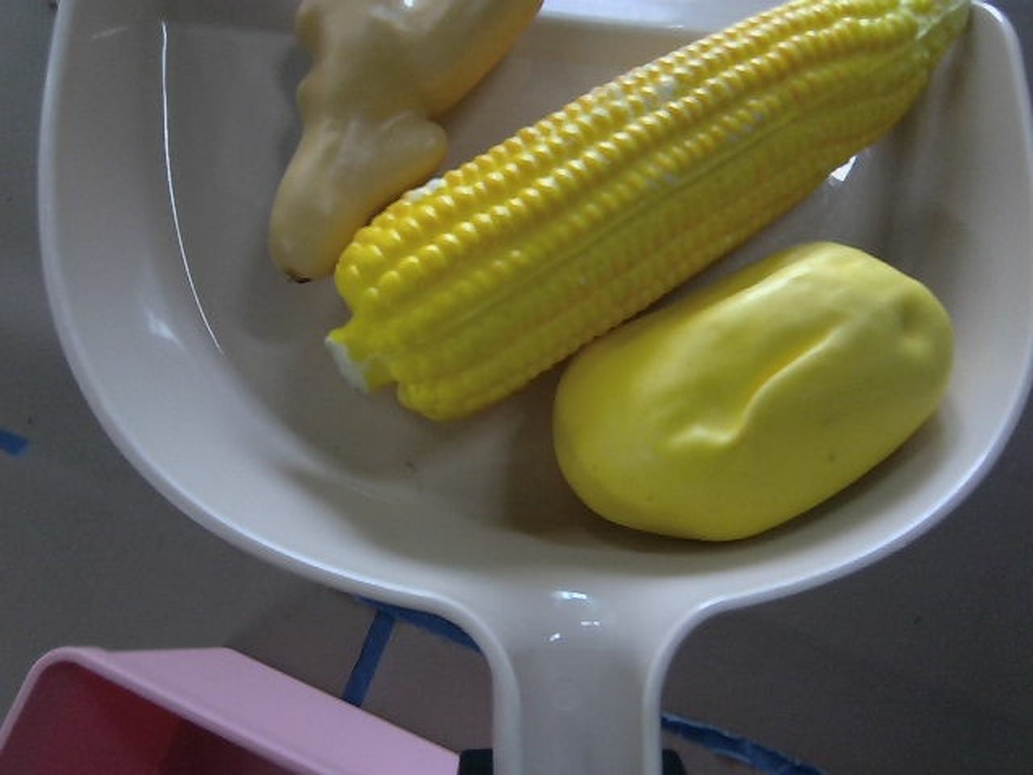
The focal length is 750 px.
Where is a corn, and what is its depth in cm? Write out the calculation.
Location: (518, 257)
Opposite edges: (594, 90), (706, 266)
Size in the image = √((706 − 594)² + (266 − 90)²) = 209 px
Physical size ≈ 4.7 cm
Depth = focal length × physical size / size in the image = 750 × 4.7 / 209 = 16.9 cm
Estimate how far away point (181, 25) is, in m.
0.204
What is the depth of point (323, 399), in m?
0.197
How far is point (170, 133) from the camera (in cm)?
20.1
